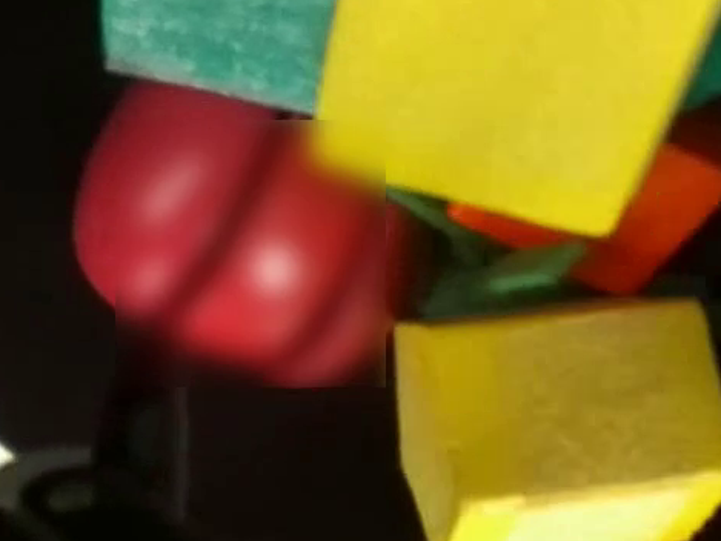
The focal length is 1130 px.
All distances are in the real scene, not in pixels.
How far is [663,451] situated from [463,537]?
0.100ft

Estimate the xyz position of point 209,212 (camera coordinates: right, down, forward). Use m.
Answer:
(-0.020, -0.008, 0.152)

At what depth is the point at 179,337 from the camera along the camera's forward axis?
6.25 inches

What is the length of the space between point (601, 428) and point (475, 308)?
26mm

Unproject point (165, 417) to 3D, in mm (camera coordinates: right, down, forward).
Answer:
(-23, 17, 130)

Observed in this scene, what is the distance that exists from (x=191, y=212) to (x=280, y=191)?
0.012 meters

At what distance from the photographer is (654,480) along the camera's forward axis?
0.515ft

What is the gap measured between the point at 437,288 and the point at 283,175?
0.115ft

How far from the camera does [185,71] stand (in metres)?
0.149

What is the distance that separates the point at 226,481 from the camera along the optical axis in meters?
0.186

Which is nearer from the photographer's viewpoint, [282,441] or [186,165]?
[186,165]

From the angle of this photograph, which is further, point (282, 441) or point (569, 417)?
point (282, 441)

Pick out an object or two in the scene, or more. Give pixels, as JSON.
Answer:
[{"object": "dark red toy", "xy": [237, 234]}, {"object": "yellow block", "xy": [544, 5]}]

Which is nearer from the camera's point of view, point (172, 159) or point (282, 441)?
point (172, 159)

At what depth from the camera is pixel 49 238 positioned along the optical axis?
190 millimetres

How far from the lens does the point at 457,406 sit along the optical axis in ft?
0.528

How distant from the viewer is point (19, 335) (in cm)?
18.6

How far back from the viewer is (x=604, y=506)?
0.158 metres
